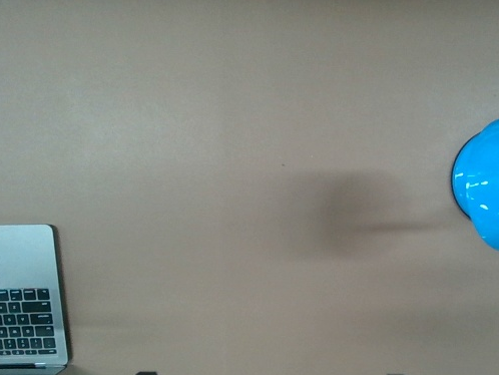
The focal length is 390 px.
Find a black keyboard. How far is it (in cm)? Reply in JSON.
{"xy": [14, 317], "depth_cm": 55.8}
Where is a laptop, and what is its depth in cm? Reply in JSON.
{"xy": [23, 349], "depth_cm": 56.6}
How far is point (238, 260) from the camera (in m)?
0.564
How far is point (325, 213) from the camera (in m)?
0.557
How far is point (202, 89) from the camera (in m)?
0.528
